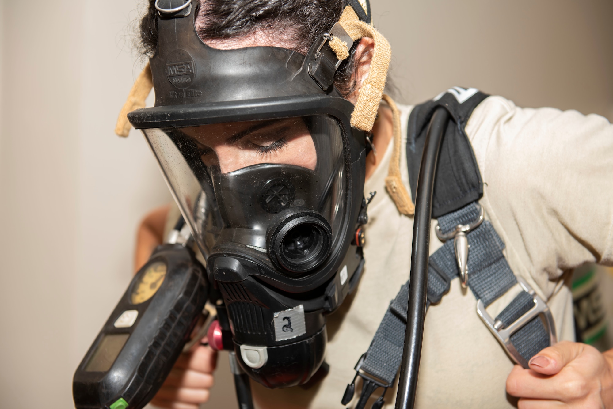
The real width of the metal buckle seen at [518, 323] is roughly 2.1 in.
